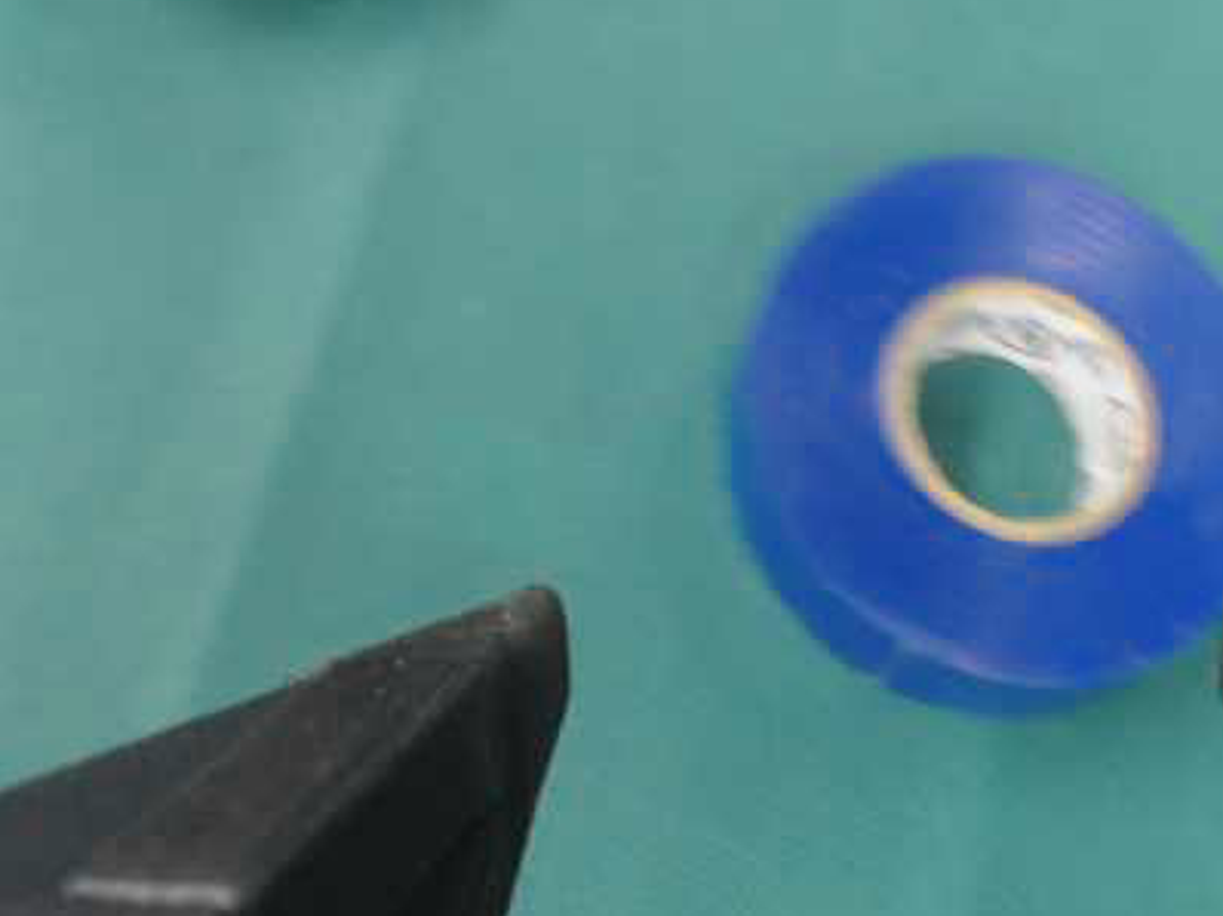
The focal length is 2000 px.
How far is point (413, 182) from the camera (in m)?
0.276
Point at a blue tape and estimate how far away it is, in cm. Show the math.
Location: (969, 616)
Opposite edges: (863, 194), (1133, 674)
Size in the image = √((1133 - 863)² + (674 - 194)²) = 551 px
True size ≈ 7.3 cm
Depth = focal length · true size / size in the image = 2000 · 7.3 / 551 = 26.5 cm
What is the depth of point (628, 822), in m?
0.256
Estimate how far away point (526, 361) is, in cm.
27.2
